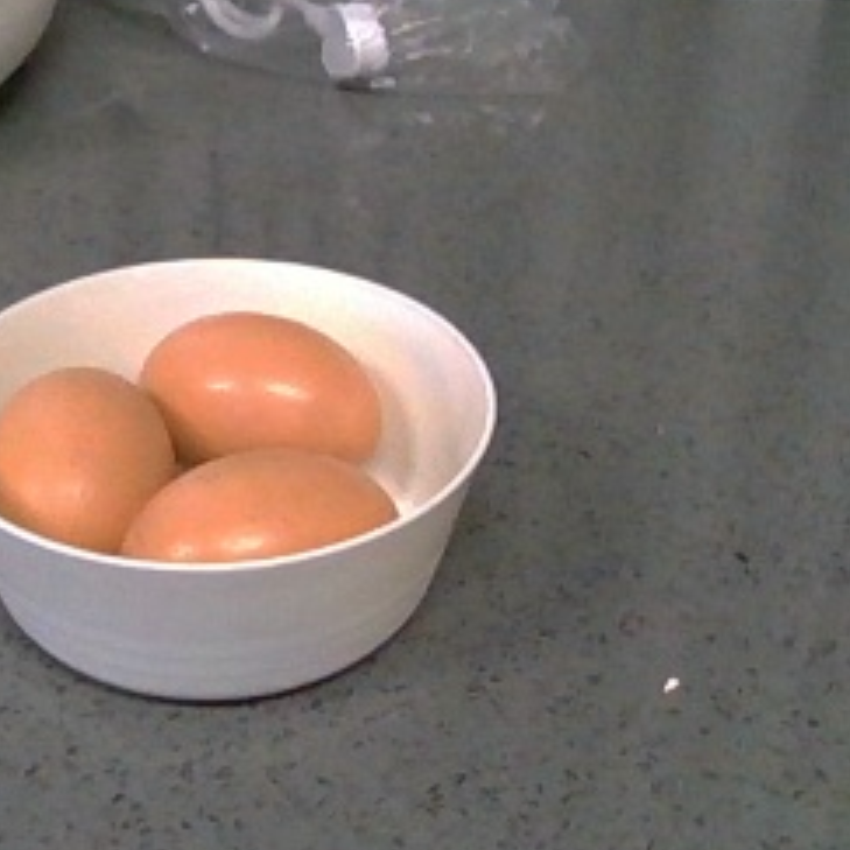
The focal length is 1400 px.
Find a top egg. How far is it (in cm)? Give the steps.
Position in the image: (236, 379)
Endpoints: (145, 388), (376, 388)
Span in pixels = 376 − 145 = 231 px
True span ≈ 5.2 cm
Depth = focal length × true span ÷ span in pixels = 1400 × 5.2 ÷ 231 = 31.5 cm
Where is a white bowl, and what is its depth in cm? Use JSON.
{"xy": [166, 627], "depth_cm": 25.6}
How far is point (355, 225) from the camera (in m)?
0.47
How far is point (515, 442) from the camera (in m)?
0.36
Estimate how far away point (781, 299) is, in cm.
42.6
